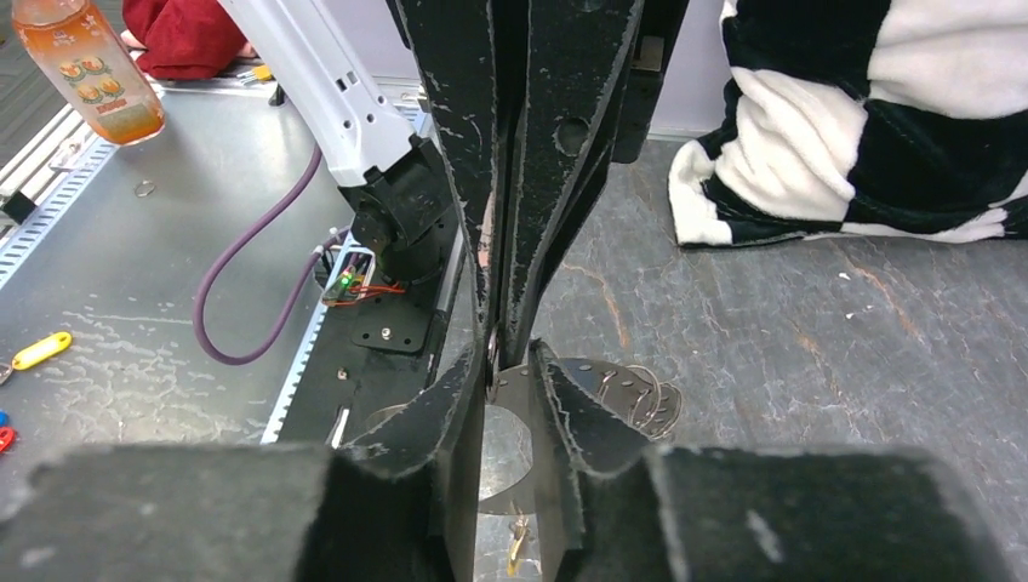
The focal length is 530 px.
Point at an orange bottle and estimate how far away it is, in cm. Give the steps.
Position in the image: (69, 39)
Opposite edges: (56, 86), (120, 42)
Span in the image = √((120 − 56)² + (86 − 42)²) = 78 px
True span ≈ 8.2 cm
Depth = focal length × true span / span in the image = 530 × 8.2 / 78 = 55.7 cm
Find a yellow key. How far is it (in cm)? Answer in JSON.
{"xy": [55, 344], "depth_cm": 48.9}
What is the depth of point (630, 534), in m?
0.040
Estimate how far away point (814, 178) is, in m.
0.483
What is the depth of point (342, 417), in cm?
44.7
